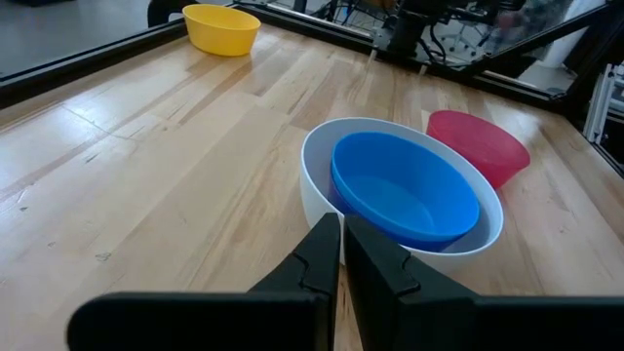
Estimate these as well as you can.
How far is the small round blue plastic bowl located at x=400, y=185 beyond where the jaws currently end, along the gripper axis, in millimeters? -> 191 mm
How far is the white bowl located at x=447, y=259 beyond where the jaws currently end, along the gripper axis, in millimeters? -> 68 mm
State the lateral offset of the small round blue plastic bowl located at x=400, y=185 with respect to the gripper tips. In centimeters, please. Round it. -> right 7 cm
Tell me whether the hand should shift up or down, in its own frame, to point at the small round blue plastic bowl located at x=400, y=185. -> down
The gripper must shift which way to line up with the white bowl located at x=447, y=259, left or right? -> right
